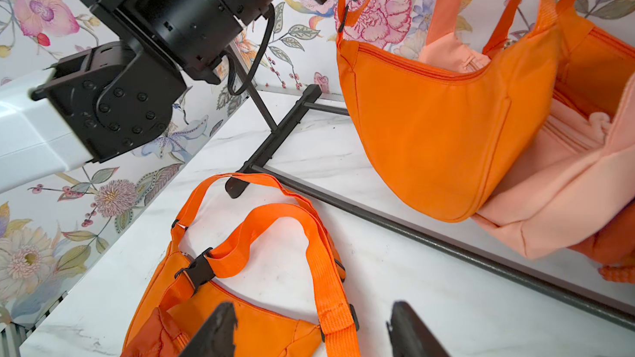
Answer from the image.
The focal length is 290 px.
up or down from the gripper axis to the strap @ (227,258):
Down.
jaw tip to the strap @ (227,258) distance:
37.4 centimeters.
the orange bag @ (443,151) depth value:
31.3 centimeters.
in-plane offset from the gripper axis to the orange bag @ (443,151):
14.0 centimeters right / 4.9 centimeters down.
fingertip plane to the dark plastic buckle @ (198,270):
25.9 centimeters.
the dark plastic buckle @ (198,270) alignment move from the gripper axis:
17.6 centimeters left / 25.8 centimeters down.
